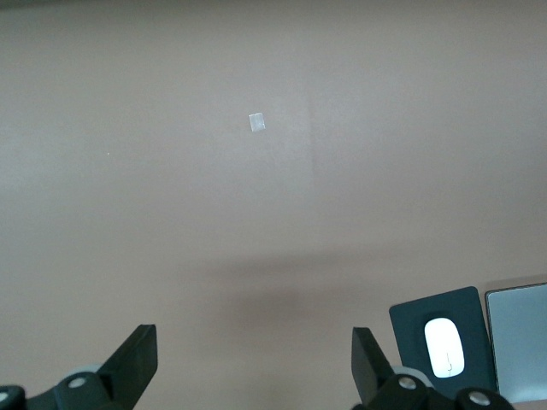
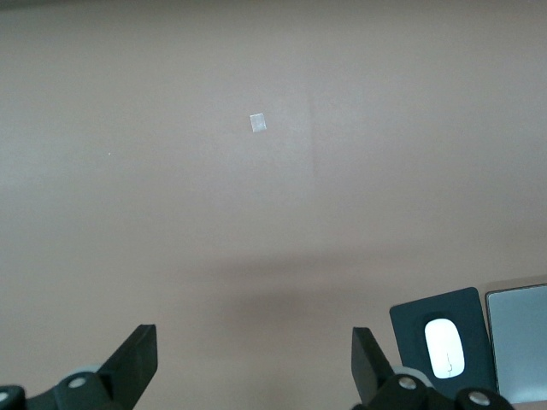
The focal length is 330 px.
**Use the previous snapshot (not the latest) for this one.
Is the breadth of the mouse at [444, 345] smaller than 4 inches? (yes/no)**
yes

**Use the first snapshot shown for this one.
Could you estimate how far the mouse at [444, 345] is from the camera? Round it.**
23 inches

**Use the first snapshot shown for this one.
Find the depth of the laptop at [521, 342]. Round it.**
23 inches

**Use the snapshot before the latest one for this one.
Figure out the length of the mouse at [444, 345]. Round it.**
4 inches

